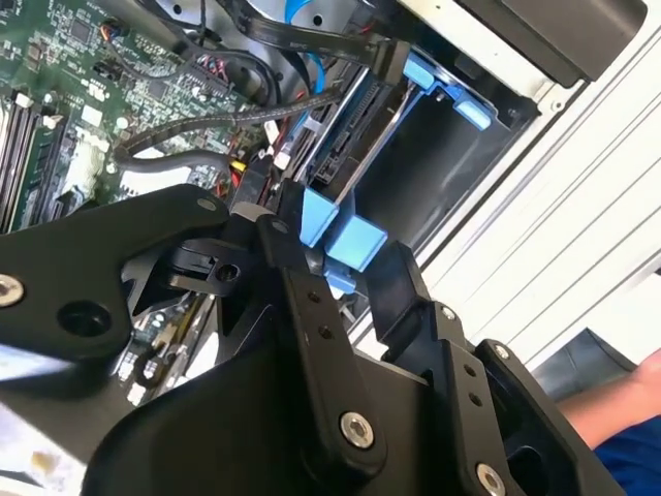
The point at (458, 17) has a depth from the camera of 14.5 cm.
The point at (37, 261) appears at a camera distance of 6.8 cm.
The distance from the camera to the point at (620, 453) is 66.4 cm.
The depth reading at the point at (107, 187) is 33.9 cm.
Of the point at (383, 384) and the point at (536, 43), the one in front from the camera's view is the point at (383, 384).
